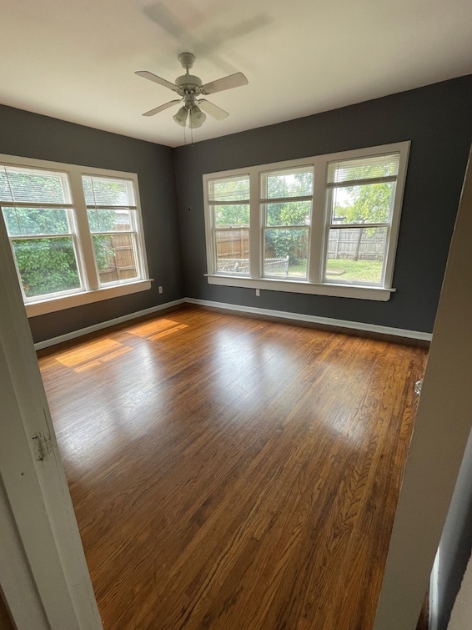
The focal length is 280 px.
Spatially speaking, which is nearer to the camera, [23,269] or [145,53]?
[145,53]

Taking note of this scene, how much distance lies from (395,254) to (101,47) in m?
3.55

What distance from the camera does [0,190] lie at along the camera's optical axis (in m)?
3.11

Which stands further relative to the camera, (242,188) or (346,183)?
(242,188)

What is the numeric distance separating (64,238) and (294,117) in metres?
3.44

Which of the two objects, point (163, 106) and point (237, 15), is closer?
point (237, 15)

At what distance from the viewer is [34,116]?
328 cm

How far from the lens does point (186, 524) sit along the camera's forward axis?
1422mm

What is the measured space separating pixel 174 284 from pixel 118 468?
404cm

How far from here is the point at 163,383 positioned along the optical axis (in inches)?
109

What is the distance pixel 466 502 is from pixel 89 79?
3.80m

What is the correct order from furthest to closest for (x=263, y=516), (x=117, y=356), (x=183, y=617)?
(x=117, y=356) > (x=263, y=516) > (x=183, y=617)

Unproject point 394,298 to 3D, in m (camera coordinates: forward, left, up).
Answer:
(3.68, -2.03, 0.21)

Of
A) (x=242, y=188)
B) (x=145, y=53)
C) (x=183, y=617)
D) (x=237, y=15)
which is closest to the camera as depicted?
(x=183, y=617)

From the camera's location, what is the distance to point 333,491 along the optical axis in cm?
159

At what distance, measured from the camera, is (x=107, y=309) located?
172 inches

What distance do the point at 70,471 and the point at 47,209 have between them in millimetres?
3206

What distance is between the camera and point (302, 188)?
13.1 feet

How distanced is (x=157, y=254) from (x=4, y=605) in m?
4.75

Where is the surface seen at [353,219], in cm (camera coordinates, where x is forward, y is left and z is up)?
(371, -152, 124)

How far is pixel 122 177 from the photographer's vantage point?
4.27 m

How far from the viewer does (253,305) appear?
16.1 feet

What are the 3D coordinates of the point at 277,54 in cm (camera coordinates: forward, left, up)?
(237, -34, 214)
